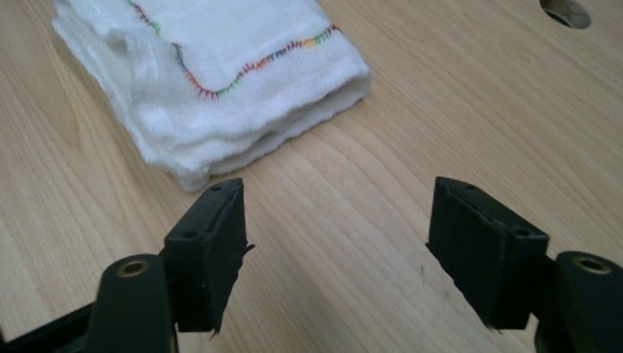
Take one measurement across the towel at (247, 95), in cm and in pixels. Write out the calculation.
True size ≈ 14.4 cm
Edges: (107, 95), (365, 95)
Size in the image = 365 - 107 = 258 px
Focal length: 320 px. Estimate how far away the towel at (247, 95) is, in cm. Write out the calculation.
Distance = focal length × true size / size in the image = 320 × 14.4 / 258 = 17.9 cm
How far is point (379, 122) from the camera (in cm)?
20.0
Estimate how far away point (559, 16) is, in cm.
30.6
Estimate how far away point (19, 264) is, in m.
0.13
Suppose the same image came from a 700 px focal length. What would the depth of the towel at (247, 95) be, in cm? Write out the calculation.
Distance = focal length × true size / size in the image = 700 × 14.4 / 258 = 39.1 cm
